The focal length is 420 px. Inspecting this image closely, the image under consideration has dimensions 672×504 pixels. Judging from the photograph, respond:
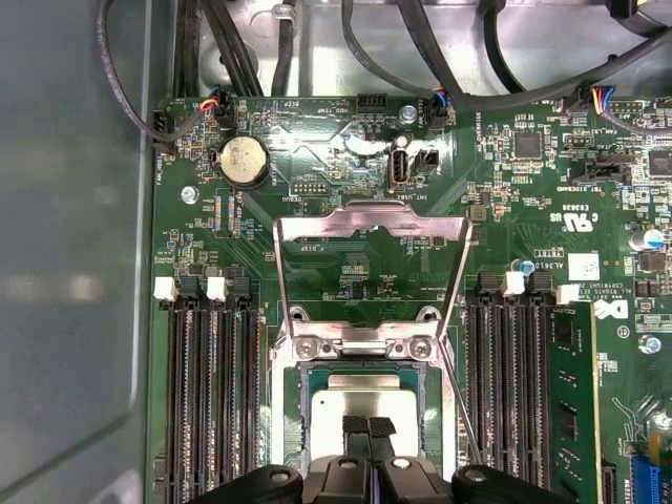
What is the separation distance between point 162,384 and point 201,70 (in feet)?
0.482

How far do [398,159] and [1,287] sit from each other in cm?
13.5

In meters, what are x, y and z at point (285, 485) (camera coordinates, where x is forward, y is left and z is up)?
(0.092, 0.011, -0.051)

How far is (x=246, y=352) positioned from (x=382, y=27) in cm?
16.4

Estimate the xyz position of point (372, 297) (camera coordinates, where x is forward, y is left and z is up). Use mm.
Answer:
(176, -15, -17)

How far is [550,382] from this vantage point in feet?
0.546

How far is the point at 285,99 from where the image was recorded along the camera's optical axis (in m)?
0.182

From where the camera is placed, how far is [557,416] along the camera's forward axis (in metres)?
0.162

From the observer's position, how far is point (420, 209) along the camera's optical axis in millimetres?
175

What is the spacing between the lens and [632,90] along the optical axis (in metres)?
0.194

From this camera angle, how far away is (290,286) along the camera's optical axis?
0.176 meters

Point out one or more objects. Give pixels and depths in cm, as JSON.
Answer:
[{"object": "cpu cover", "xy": [368, 219], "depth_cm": 12.6}]

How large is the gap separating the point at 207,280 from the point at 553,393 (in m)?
0.148

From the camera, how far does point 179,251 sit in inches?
7.01

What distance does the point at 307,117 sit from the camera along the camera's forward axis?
7.15 inches

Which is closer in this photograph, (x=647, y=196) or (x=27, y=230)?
(x=27, y=230)

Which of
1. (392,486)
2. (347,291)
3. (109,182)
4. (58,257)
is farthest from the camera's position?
(347,291)

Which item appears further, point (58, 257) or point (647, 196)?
point (647, 196)
